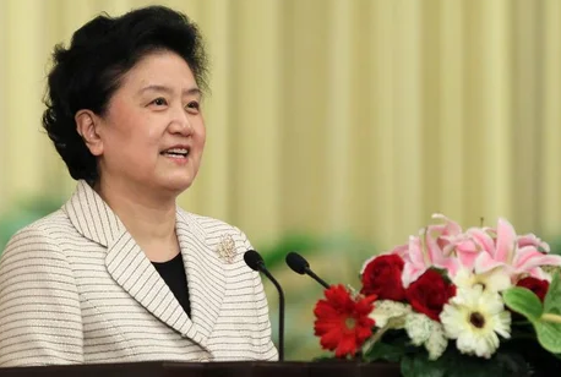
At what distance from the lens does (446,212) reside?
1143 cm

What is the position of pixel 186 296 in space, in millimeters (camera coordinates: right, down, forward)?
(-191, 221, 6312)

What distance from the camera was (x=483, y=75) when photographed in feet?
38.1

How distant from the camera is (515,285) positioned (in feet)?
16.2

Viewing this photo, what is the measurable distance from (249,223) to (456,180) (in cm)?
100

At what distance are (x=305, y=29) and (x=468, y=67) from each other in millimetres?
730

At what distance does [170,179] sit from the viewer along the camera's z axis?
634cm

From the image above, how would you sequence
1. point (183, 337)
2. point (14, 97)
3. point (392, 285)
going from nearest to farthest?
1. point (392, 285)
2. point (183, 337)
3. point (14, 97)

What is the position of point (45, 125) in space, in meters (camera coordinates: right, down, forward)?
(-0.52, -0.14, 6.84)

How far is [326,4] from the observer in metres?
11.3

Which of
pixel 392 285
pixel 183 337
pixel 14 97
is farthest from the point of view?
pixel 14 97

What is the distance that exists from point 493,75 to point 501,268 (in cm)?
676

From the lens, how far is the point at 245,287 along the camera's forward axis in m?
6.59

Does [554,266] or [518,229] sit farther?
[518,229]

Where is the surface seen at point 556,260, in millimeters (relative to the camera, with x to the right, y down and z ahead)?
(450, 117, 5040)

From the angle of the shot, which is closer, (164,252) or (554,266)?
(554,266)

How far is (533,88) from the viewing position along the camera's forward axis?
463 inches

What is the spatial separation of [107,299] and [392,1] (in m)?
5.57

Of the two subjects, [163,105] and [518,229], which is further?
[518,229]

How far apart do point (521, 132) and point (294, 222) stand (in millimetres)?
1125

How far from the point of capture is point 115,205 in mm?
6435

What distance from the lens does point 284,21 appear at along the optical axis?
1119cm

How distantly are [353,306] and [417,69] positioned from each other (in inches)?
261
